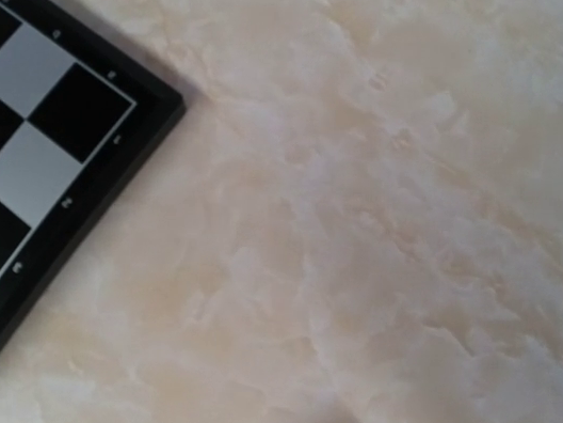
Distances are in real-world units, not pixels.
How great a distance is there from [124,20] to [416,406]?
0.697 feet

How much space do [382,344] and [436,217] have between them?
0.060m

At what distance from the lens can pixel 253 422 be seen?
0.210m

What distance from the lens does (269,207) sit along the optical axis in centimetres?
22.7

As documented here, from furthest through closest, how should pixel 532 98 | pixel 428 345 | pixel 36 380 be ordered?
pixel 532 98
pixel 428 345
pixel 36 380

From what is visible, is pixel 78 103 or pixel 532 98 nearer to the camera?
pixel 78 103

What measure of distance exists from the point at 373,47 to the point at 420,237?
90 mm

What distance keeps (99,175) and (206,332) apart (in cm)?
7.5

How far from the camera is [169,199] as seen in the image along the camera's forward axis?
22.3cm

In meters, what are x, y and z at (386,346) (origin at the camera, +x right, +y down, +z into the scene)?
(0.044, 0.056, 0.222)

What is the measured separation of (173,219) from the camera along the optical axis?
0.222 m

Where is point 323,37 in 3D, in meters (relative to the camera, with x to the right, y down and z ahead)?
(0.019, -0.079, 0.244)

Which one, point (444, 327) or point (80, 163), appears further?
point (444, 327)

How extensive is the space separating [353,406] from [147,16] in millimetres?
193

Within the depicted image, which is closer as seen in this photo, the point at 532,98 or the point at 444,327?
the point at 444,327

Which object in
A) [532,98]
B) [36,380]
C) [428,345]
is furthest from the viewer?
[532,98]

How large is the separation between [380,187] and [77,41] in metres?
0.143

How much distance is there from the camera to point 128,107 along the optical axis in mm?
211

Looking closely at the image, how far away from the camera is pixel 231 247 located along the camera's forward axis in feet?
0.729

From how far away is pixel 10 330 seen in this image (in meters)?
0.197

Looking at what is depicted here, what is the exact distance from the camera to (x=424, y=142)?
240mm

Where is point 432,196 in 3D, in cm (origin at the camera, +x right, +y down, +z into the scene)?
(6.6, -0.7, 23.6)

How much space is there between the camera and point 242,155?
230 millimetres
